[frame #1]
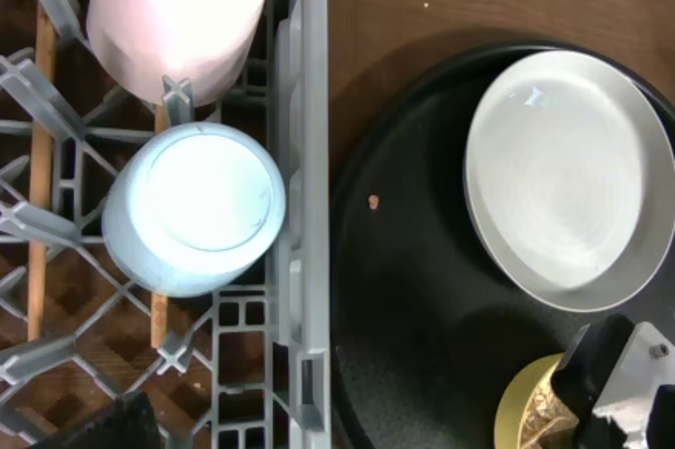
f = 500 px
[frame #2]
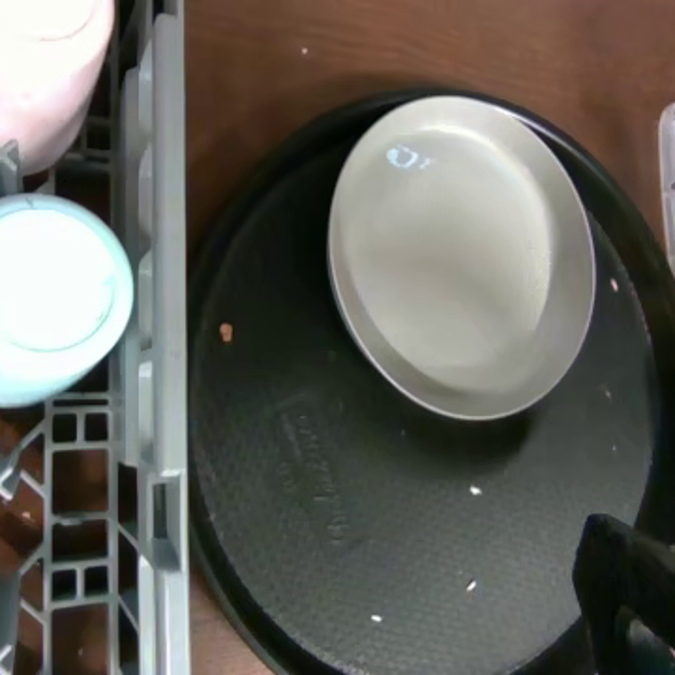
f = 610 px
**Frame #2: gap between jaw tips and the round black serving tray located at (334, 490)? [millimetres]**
239 millimetres

